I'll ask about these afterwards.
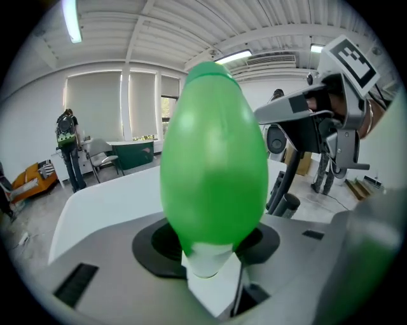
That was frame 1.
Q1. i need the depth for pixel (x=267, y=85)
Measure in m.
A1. 2.17 m.

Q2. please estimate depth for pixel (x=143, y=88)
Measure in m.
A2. 2.06 m.

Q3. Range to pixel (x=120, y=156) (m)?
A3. 1.56 m.

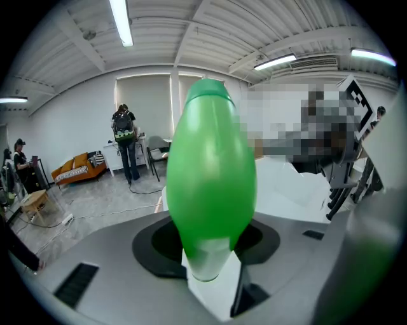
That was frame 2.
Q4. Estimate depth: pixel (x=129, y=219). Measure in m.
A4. 0.86 m.

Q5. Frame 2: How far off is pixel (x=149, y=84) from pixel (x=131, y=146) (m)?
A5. 1.89 m.

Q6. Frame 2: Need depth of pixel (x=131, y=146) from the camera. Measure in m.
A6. 1.54 m.

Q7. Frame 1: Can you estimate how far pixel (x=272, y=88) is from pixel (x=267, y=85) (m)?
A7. 0.21 m.

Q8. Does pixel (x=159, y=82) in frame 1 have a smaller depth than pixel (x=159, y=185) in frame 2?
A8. Nope.

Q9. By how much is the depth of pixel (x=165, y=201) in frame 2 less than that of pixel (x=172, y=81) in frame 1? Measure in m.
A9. 2.11 m.

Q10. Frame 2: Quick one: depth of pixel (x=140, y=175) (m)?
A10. 1.83 m.

